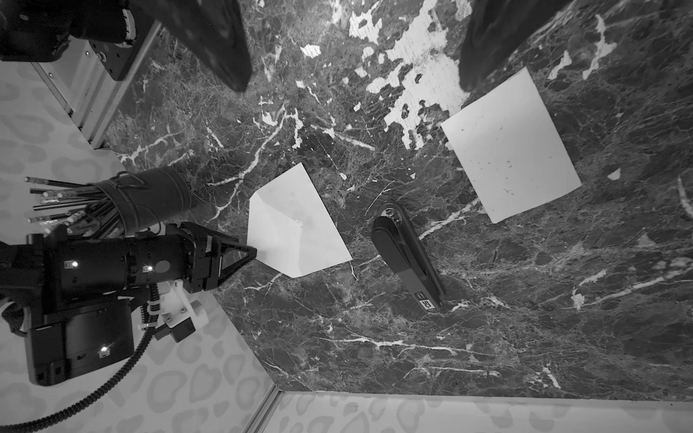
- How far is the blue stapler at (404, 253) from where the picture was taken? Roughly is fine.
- 29 centimetres
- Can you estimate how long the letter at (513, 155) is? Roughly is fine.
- 12 centimetres
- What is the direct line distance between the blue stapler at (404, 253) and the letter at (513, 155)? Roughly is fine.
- 15 centimetres
